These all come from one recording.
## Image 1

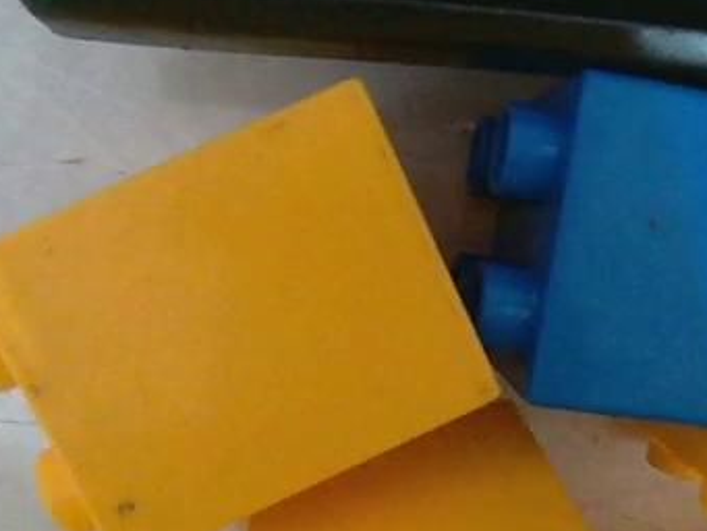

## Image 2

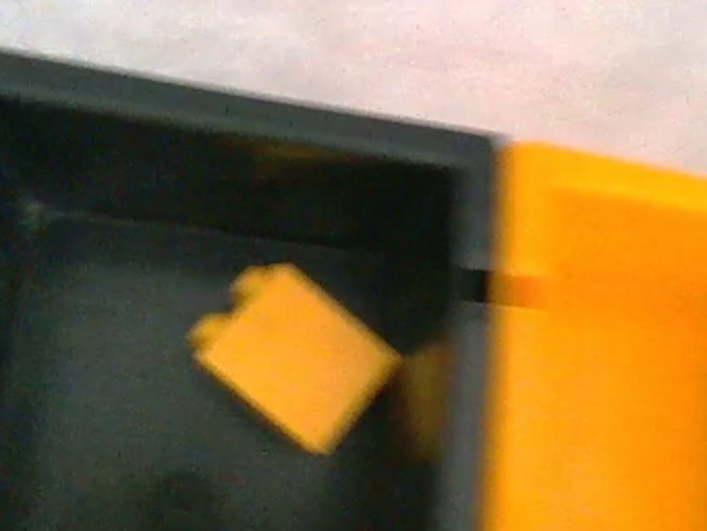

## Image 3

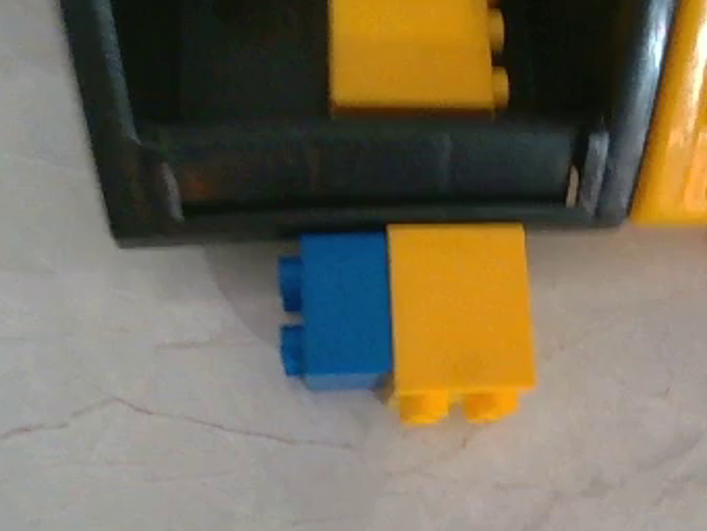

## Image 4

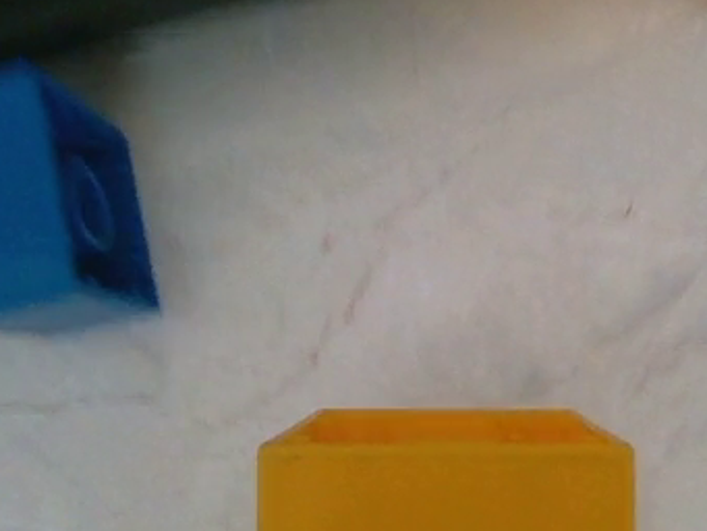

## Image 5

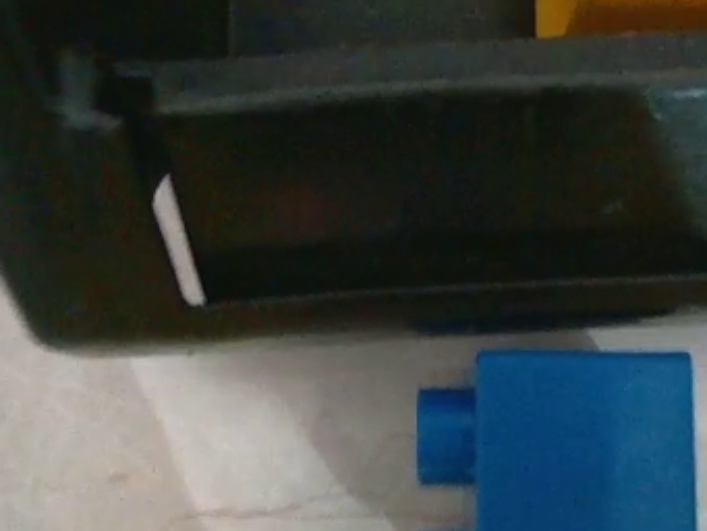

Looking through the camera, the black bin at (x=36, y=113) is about 59 mm away.
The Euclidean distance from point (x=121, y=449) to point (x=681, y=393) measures 68 mm.
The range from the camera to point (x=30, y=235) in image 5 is 65 mm.
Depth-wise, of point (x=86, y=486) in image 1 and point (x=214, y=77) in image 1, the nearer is point (x=86, y=486) in image 1.
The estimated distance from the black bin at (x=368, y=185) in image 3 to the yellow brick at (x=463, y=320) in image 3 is 37 mm.
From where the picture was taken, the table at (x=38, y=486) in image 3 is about 198 mm away.
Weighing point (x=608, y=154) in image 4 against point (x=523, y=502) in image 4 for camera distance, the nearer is point (x=523, y=502) in image 4.
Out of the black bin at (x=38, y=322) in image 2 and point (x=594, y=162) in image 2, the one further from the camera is the black bin at (x=38, y=322) in image 2.
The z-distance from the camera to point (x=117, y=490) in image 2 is 222 mm.
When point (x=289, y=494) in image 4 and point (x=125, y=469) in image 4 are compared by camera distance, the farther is point (x=125, y=469) in image 4.
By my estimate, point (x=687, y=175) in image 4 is 131 mm from the camera.
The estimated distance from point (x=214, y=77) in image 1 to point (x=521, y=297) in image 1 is 49 mm.
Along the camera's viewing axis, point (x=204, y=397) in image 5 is 103 mm out.
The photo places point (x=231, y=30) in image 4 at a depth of 144 mm.
